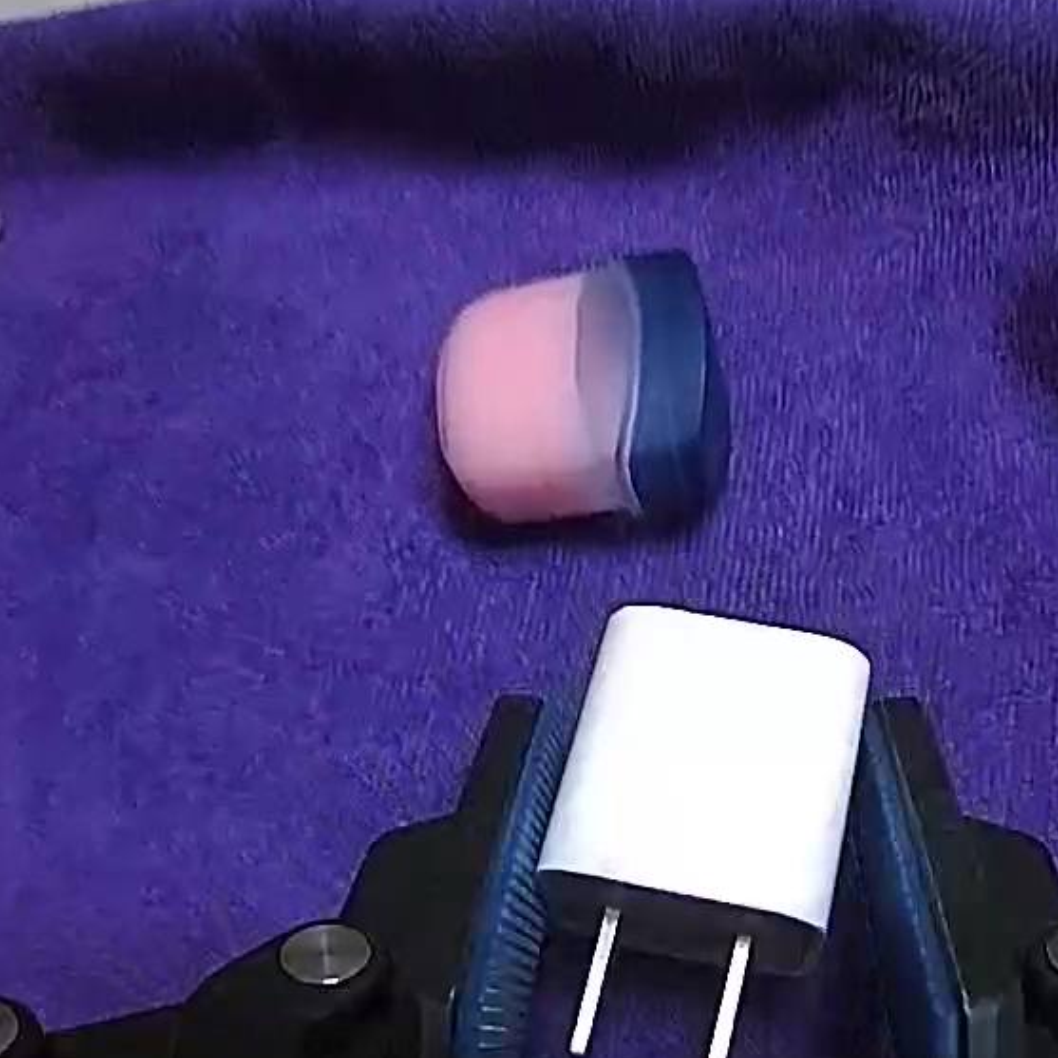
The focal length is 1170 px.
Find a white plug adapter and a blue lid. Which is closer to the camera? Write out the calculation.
White plug adapter: pixel (709, 755), depth ~ 10.5 cm
Blue lid: pixel (679, 386), depth ~ 13.8 cm
Comparison: 10.5 < 13.8
Closer to the camera: white plug adapter
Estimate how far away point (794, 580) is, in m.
0.14
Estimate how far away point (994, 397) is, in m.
0.15
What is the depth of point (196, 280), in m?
0.18
